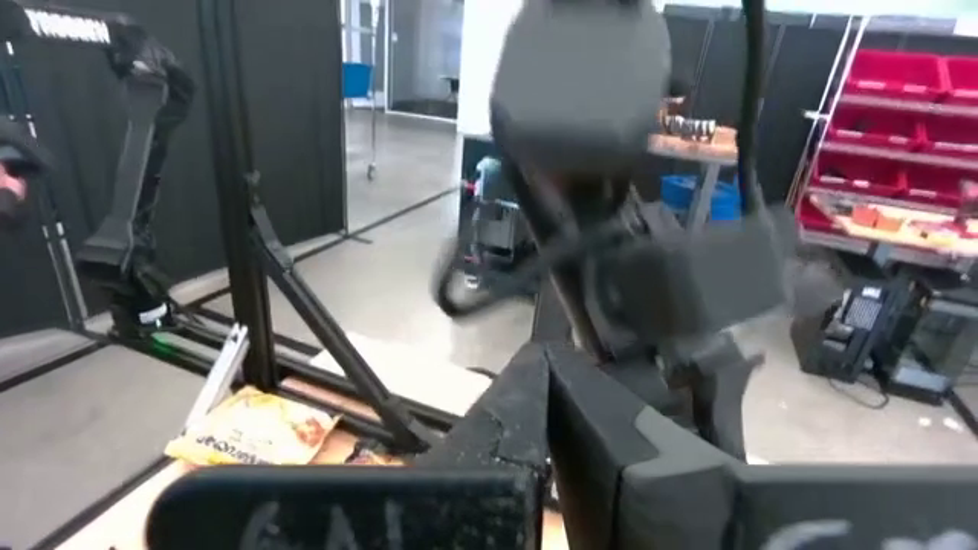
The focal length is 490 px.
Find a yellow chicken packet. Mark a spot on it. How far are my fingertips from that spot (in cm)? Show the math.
Where the fingertips would meet: pixel (538, 362), depth ~ 10.9 cm
Yellow chicken packet: pixel (263, 428), depth ~ 54.3 cm
Forward = object depth - fingertip depth = 54.3 - 10.9 = 43.4 cm
Right of the fingertips ~ -26.3 cm
Down from the fingertips ~ 14.8 cm
Straight-line distance = sqrt(forward**2 + right**2 + down**2) = sqrt(43.4**2 + (-26.3)**2 + 14.8**2) = 52.9 cm
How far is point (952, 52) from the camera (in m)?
3.32
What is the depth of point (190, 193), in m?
2.42
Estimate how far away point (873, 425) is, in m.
2.06
